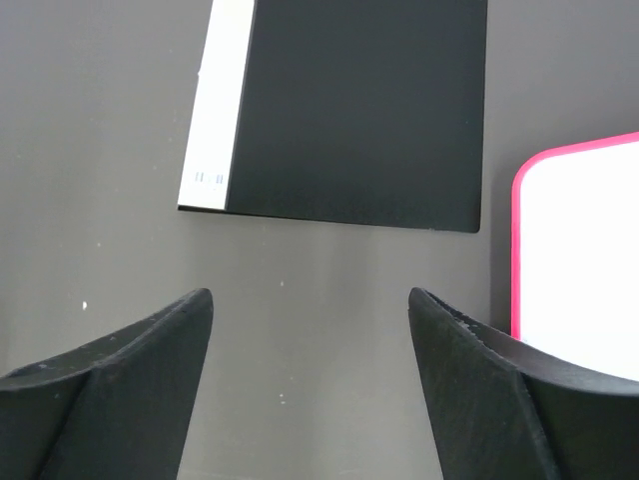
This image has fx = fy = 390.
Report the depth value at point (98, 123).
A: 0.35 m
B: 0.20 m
A
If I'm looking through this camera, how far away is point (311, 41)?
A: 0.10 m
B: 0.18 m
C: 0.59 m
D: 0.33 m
D
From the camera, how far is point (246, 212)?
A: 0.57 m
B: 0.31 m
B
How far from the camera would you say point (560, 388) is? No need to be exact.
0.06 m
